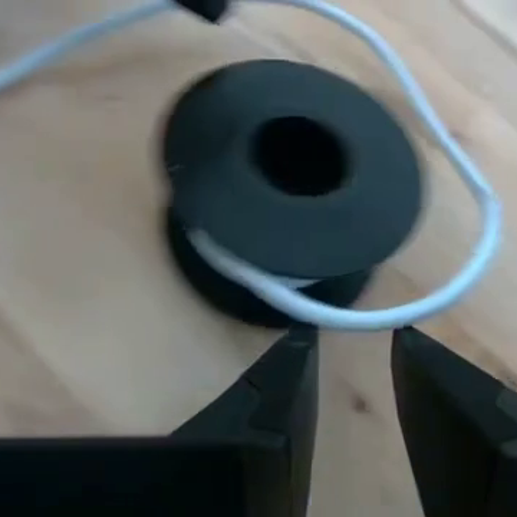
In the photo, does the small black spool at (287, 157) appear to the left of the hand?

yes

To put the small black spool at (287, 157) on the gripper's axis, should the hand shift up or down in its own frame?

up

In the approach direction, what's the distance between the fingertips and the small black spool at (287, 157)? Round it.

3 cm

